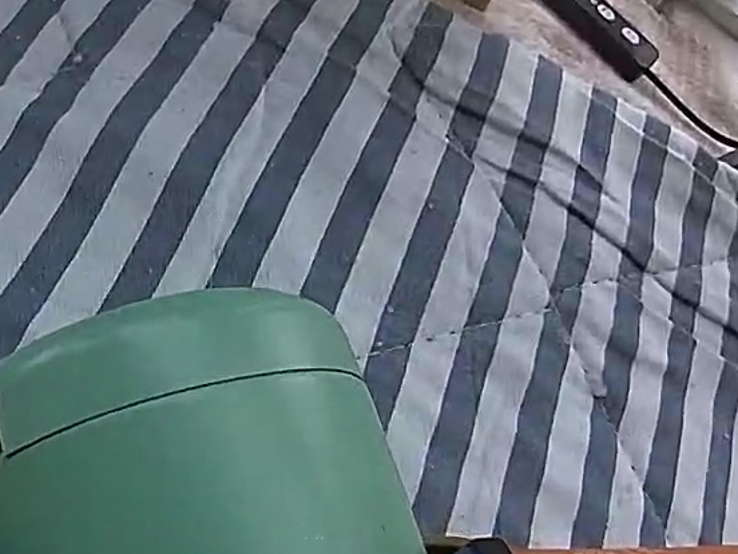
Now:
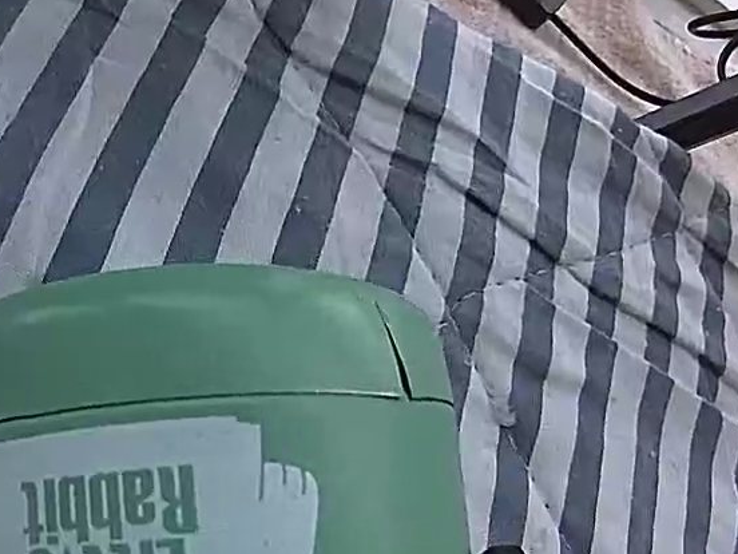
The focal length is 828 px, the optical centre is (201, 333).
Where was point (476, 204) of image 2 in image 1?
[577, 216]
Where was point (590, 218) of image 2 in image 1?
[674, 235]
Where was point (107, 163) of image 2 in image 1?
[277, 161]
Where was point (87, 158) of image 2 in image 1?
[261, 156]
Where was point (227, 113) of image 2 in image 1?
[374, 128]
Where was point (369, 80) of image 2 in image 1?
[489, 112]
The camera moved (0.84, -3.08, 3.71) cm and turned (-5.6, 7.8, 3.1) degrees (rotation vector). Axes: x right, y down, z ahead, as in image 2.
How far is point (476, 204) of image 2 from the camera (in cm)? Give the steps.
In image 1: (577, 216)
Lens distortion: too large to triangulate
Depth by eye ≈ 20.5 cm
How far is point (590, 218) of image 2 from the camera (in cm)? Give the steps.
In image 1: (674, 235)
Lens distortion: too large to triangulate
Depth by eye ≈ 21.5 cm
